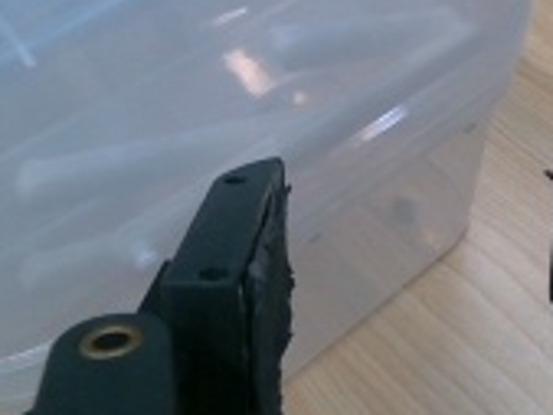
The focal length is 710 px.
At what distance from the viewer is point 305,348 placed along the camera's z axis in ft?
0.827

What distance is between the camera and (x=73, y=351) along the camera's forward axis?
0.071 meters

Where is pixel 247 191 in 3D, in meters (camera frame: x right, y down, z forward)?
(-0.004, -0.002, 0.095)

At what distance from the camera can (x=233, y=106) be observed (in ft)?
0.505

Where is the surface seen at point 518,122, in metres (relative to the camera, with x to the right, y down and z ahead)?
(0.109, -0.038, 0.309)

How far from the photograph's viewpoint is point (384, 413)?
247 mm

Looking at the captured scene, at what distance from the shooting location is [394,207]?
8.96 inches

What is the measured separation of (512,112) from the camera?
31.2 centimetres

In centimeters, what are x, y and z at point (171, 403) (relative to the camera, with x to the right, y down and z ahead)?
(-0.9, 1.7, 6.3)

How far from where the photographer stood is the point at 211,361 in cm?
7.6

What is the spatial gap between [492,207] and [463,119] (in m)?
0.099

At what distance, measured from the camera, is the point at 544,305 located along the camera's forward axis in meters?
0.260

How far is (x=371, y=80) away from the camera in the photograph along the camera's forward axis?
17.1 centimetres

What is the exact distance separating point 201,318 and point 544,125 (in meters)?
0.269
